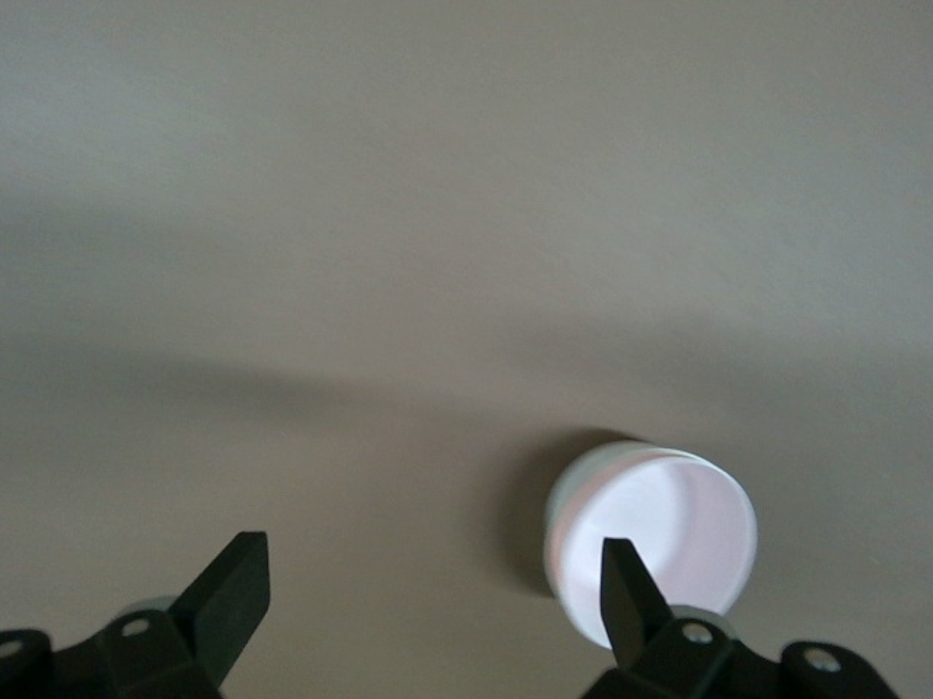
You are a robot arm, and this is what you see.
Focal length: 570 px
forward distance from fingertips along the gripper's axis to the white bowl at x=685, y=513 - 172 mm.
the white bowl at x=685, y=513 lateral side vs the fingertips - Right.
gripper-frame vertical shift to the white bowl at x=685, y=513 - 48 mm down.
